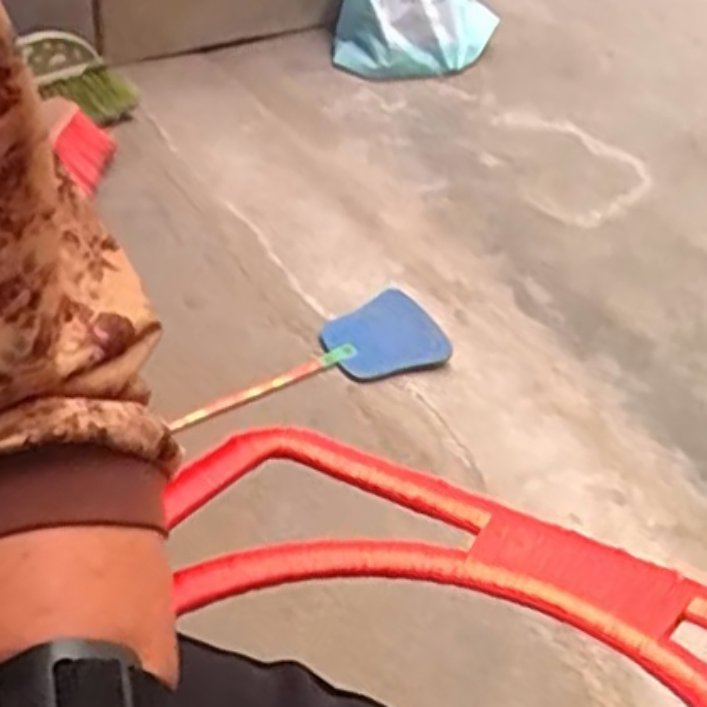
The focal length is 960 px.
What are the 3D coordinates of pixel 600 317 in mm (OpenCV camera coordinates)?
(334, -49, 1303)

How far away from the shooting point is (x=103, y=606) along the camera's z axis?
0.278m

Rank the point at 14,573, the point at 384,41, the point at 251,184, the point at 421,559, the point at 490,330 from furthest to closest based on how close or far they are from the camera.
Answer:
1. the point at 384,41
2. the point at 251,184
3. the point at 490,330
4. the point at 421,559
5. the point at 14,573

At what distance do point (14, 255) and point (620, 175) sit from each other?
1.402 metres

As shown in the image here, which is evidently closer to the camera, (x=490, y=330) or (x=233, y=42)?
(x=490, y=330)

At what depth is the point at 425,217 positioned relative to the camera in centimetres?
149.3

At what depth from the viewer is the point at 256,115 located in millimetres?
1649

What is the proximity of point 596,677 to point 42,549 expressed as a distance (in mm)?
723

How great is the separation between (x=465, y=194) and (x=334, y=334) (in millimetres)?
449

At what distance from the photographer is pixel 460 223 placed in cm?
149.8

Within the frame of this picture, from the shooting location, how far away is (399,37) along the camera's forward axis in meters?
1.746

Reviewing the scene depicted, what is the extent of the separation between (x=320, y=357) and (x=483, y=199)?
51.1cm

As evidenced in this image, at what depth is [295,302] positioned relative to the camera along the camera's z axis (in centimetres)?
124.6

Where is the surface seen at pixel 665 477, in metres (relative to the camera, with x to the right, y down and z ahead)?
(0.354, 0.140, 1.099)

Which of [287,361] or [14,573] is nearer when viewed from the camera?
[14,573]

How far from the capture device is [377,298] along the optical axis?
4.116ft

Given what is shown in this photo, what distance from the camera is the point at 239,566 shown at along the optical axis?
1.219 feet

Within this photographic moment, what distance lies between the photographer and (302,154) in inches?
61.81

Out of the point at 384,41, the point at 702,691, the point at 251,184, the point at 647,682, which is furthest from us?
the point at 384,41

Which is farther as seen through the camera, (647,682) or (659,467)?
(659,467)

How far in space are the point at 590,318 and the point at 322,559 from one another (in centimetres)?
99.9

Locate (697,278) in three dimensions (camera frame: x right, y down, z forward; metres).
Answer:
(0.519, -0.113, 1.449)

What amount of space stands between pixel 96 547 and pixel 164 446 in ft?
0.151
